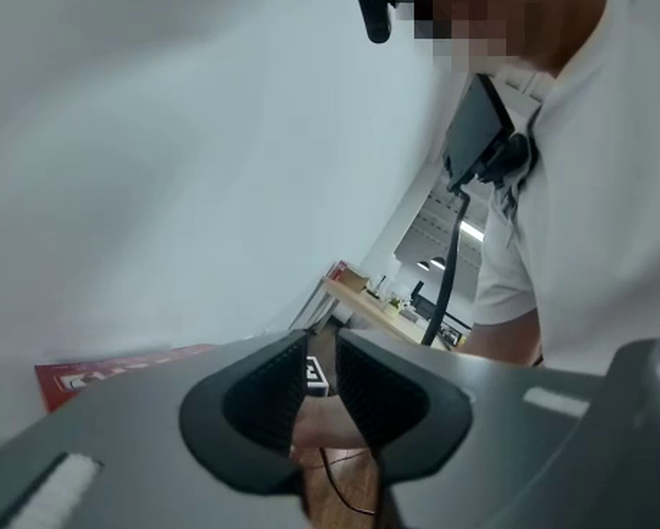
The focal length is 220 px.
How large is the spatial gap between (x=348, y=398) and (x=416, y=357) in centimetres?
4.9

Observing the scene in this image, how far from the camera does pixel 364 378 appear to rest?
9.2cm

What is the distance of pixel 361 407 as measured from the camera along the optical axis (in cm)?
9.7

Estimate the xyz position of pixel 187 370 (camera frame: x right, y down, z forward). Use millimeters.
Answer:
(-51, 40, 69)

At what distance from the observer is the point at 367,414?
0.304 feet

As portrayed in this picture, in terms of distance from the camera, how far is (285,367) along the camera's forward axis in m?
0.095

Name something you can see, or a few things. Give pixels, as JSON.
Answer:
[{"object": "forearm", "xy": [325, 423]}]

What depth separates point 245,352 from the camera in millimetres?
87

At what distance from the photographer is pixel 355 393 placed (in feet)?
0.328

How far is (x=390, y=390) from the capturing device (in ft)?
0.253

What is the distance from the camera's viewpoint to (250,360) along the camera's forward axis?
8.2cm

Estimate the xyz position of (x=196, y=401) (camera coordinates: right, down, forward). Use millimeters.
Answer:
(-39, 42, 54)
